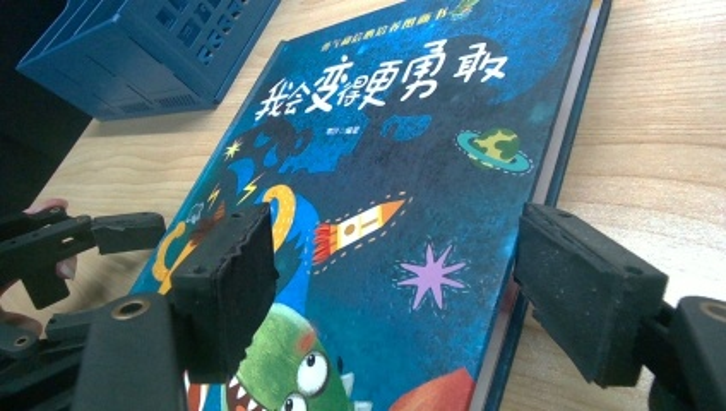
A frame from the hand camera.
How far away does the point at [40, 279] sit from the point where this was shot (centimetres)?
21.9 centimetres

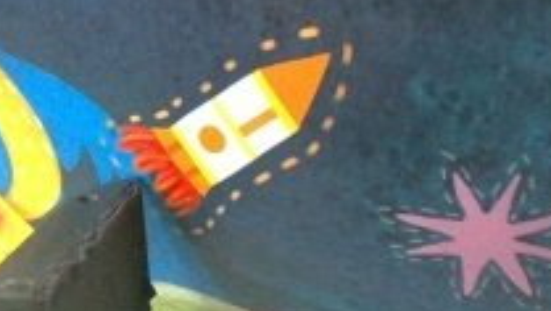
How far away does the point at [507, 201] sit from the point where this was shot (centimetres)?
7.2 centimetres

